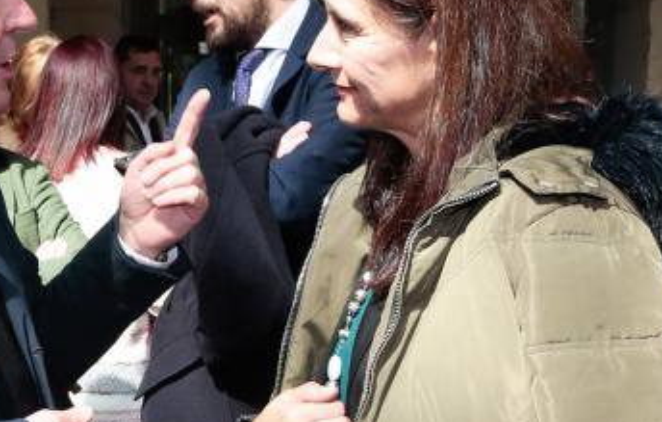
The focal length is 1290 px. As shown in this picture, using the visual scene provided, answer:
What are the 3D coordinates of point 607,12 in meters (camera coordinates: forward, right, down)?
(8.30, 1.67, -1.20)

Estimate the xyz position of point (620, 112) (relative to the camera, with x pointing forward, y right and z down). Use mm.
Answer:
(1615, 342, -116)

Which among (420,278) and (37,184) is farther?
(37,184)

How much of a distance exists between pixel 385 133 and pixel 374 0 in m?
0.24

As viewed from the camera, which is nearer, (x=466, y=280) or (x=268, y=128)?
(x=466, y=280)

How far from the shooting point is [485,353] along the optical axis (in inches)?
58.0

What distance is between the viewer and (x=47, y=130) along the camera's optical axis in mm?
3773

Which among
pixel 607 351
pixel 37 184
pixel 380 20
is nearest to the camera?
pixel 607 351

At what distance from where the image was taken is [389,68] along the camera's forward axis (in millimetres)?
1709

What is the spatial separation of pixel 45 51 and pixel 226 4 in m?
1.36

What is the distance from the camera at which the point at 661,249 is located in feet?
5.05

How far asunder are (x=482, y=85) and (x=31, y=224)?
207 centimetres

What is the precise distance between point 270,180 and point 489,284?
3.58 ft

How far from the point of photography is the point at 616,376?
1.42 meters

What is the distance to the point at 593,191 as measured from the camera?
150 cm

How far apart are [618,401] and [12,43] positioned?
971 mm

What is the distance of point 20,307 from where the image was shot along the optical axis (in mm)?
1814

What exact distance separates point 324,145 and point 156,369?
0.54m

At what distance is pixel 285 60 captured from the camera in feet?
9.77

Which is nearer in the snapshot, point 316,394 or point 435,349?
point 435,349

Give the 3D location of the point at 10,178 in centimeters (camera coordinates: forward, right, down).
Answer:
(346, -87, -9)

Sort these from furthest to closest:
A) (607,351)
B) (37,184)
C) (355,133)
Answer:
(37,184)
(355,133)
(607,351)

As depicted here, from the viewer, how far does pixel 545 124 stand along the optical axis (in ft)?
5.26
